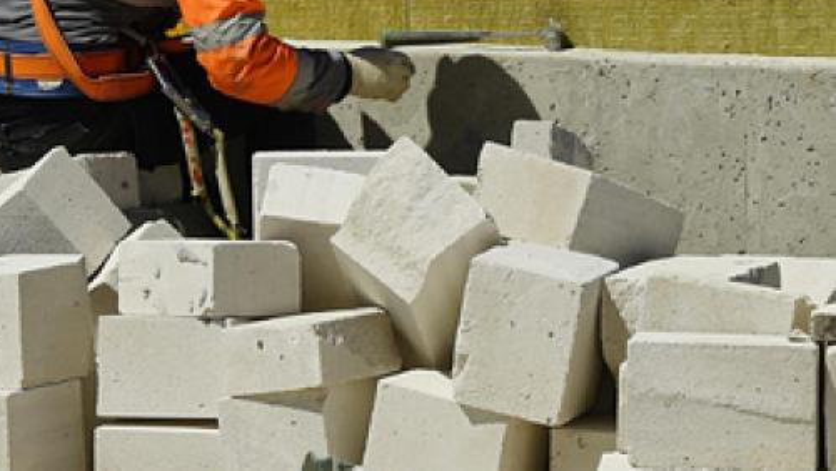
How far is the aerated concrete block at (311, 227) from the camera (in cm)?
1356.2
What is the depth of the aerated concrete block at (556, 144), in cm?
1464.1
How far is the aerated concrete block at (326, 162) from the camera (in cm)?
1432.0
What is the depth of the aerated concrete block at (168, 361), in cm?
1314.1
